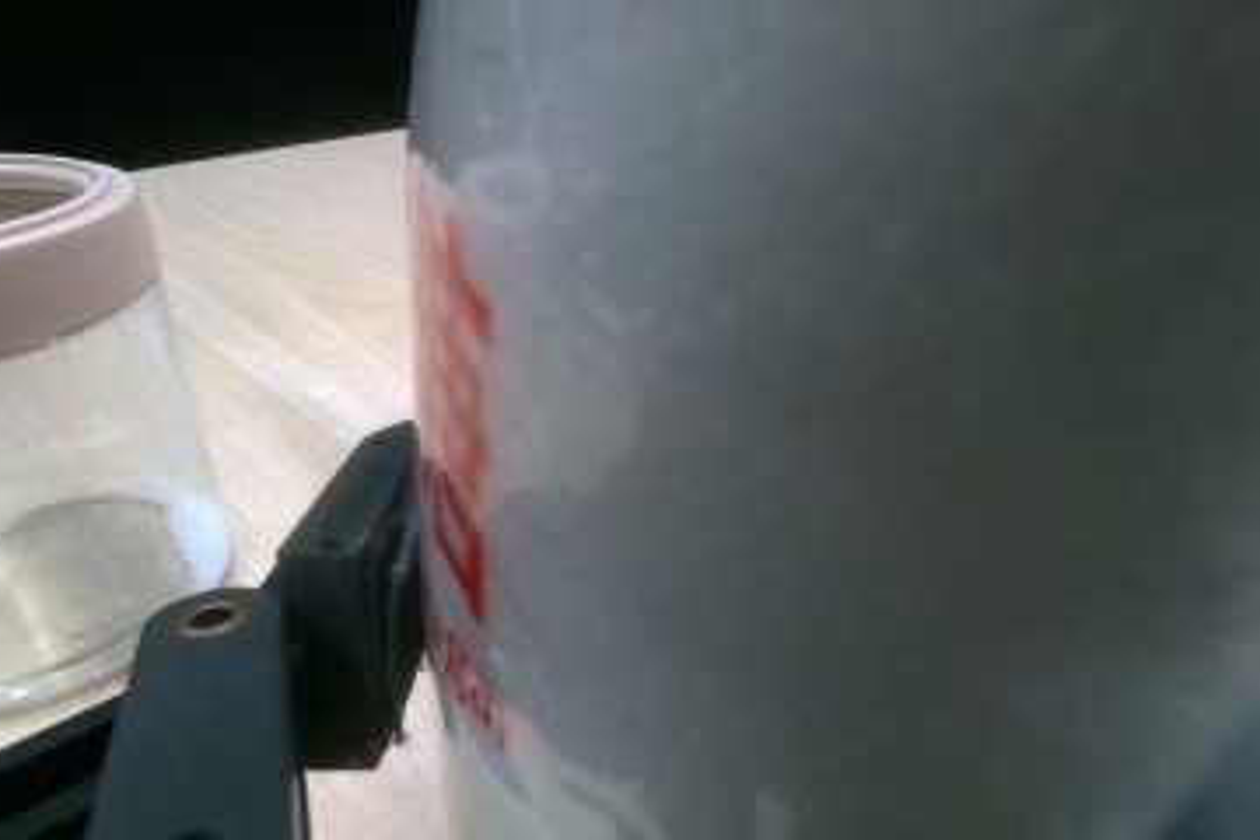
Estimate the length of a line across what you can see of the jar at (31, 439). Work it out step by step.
Physical span ≈ 11.2 cm
Edges: (31, 159), (31, 701)
Span in the image = 701 - 159 = 542 px
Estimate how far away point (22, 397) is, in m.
0.127
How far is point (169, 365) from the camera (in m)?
0.159
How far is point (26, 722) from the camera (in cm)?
15.2
